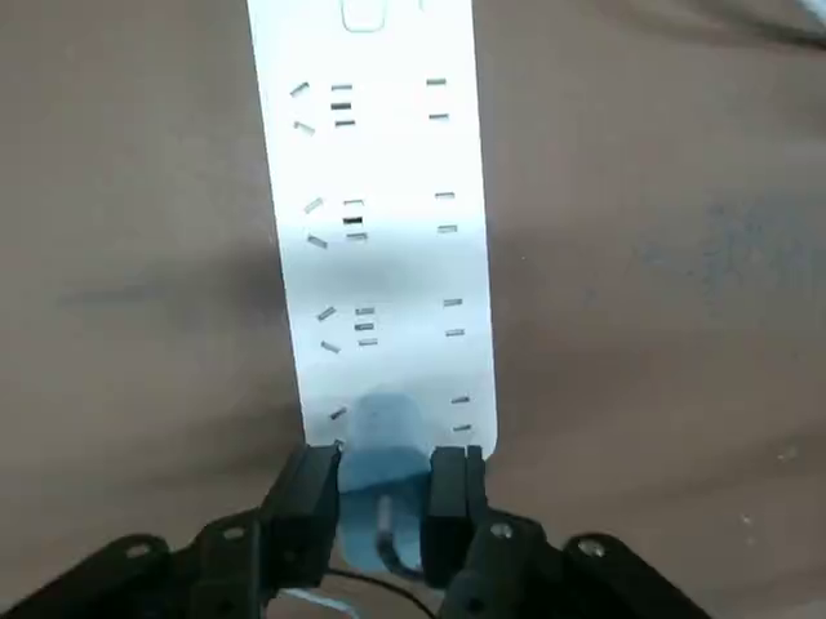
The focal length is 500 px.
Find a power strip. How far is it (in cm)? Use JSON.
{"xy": [376, 219], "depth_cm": 19.2}
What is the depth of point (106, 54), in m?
0.187
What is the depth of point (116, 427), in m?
0.214
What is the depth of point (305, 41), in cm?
17.9
